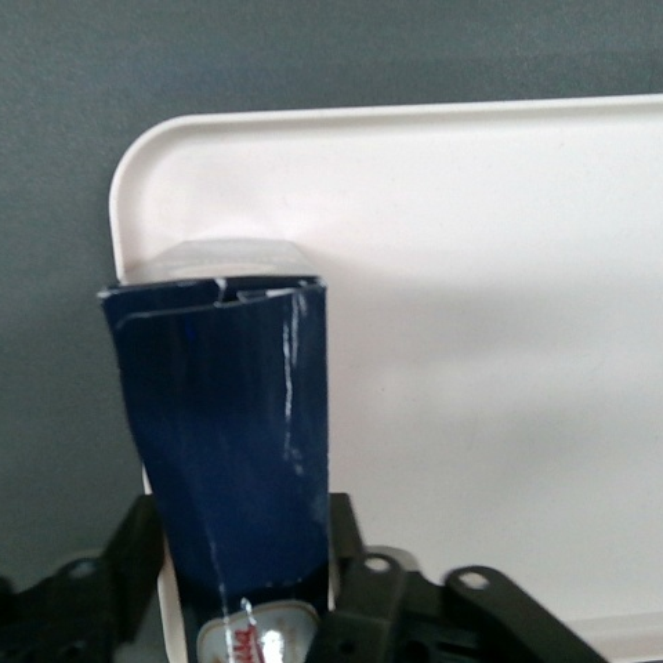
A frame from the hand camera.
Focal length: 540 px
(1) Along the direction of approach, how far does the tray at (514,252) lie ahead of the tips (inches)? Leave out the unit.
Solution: 2
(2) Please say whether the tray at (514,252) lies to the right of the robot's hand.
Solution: yes
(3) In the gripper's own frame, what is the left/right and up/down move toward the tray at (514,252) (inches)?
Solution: right: 4 and up: 3
